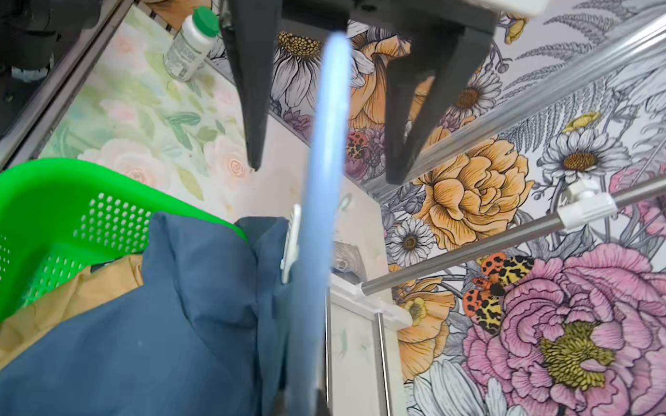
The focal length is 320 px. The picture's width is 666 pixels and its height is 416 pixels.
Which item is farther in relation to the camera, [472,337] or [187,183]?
[472,337]

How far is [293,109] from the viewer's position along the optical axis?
0.770 meters

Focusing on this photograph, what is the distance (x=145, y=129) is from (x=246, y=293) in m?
0.293

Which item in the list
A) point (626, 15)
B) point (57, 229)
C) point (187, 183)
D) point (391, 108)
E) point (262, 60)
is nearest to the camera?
point (262, 60)

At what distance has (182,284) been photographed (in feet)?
0.800

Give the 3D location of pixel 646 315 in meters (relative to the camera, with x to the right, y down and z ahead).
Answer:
(0.454, 0.147, 0.527)

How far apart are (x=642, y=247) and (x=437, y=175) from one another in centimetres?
40.3

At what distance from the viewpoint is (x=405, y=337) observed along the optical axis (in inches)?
29.64

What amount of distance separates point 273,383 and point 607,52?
2.689ft

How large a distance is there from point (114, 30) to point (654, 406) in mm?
903

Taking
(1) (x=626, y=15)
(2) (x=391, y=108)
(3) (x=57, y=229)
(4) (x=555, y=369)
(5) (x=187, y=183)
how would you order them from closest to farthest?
(2) (x=391, y=108), (3) (x=57, y=229), (5) (x=187, y=183), (4) (x=555, y=369), (1) (x=626, y=15)

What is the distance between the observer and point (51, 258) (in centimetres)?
28.6

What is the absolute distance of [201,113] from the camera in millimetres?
523

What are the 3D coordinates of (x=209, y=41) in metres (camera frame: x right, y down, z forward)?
(-0.187, -0.233, 0.475)

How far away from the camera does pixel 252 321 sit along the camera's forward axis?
27.3 cm

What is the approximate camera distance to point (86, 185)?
0.261 meters

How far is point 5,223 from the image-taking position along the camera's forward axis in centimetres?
21.7

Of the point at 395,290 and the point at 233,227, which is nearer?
the point at 233,227

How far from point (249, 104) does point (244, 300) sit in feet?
0.576

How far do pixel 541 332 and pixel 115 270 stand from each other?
2.149 ft

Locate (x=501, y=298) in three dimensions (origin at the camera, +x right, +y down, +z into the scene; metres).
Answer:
(0.317, 0.164, 0.660)

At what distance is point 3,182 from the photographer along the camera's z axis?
211mm

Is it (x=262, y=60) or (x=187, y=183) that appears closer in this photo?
(x=262, y=60)
